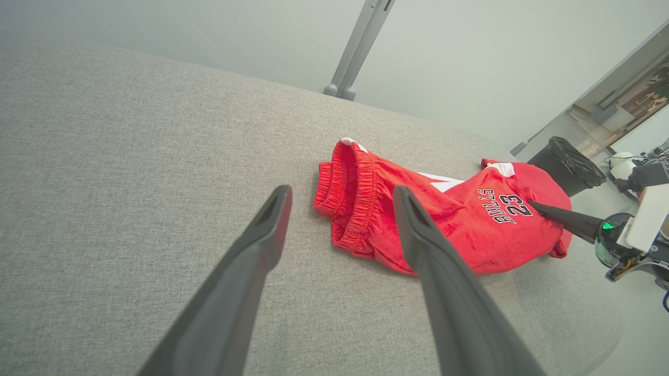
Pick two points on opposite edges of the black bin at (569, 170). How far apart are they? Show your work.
Physical size ~ 25.0 cm
Edge pixels: (543, 148), (590, 188)
Apparent size = sqrt((590 - 543)**2 + (188 - 148)**2) = 62 px
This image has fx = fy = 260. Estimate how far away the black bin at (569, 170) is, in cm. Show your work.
Distance from the camera = focal length * physical size / apparent size = 260 * 25.0 / 62 = 104.8 cm
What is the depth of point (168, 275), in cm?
18.9
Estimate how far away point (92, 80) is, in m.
0.277
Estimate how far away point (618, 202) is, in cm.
191.4
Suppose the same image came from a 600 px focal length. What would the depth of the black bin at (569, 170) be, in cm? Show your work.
Distance from the camera = focal length * physical size / apparent size = 600 * 25.0 / 62 = 241.9 cm
